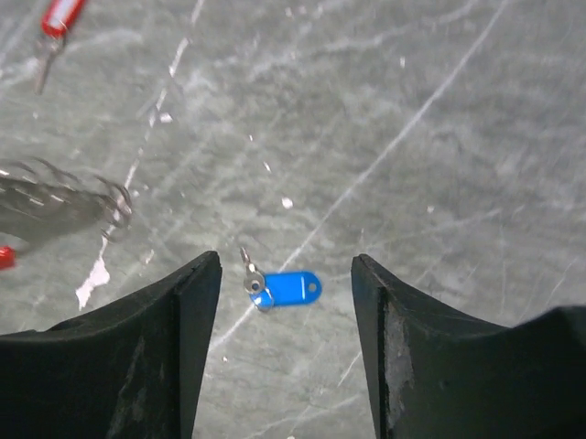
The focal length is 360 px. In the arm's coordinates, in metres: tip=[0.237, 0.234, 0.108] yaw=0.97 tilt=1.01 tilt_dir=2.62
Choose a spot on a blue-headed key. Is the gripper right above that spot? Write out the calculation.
Blue-headed key: at (289, 288)
Going straight down, the gripper lands at: (311, 259)
Offset right in the image ~ -0.014 m
Offset up in the image ~ -0.020 m
Image right, in the arm's axes = (cos(yaw), sin(yaw)) = (cos(0.97), sin(0.97)) = (0.565, 0.825)
Image up, in the arm's axes = (-sin(yaw), cos(yaw)) = (-0.825, 0.565)
Move = offset right * image right + offset up * image up = -0.014 * (0.565, 0.825) + (-0.020) * (-0.825, 0.565) = (0.009, -0.023) m
Target = tip + move = (0.237, 0.234) + (0.009, -0.023) = (0.246, 0.211) m
Distance to move = sqrt(0.009**2 + (-0.023)**2) = 0.025 m
Lined up (within 0.02 m)? 0.025 >= 0.02, so no
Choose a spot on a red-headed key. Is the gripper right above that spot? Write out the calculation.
Red-headed key: at (51, 32)
Going straight down, the gripper lands at: (311, 259)
Offset right in the image ~ -0.203 m
Offset up in the image ~ 0.175 m
Image right, in the arm's axes = (cos(yaw), sin(yaw)) = (cos(0.97), sin(0.97)) = (0.565, 0.825)
Image up, in the arm's axes = (-sin(yaw), cos(yaw)) = (-0.825, 0.565)
Move = offset right * image right + offset up * image up = -0.203 * (0.565, 0.825) + 0.175 * (-0.825, 0.565) = (-0.259, -0.069) m
Target = tip + move = (0.237, 0.234) + (-0.259, -0.069) = (-0.022, 0.165) m
Distance to move = sqrt((-0.259)**2 + (-0.069)**2) = 0.268 m
Lined up (within 0.02 m)? 0.268 >= 0.02, so no
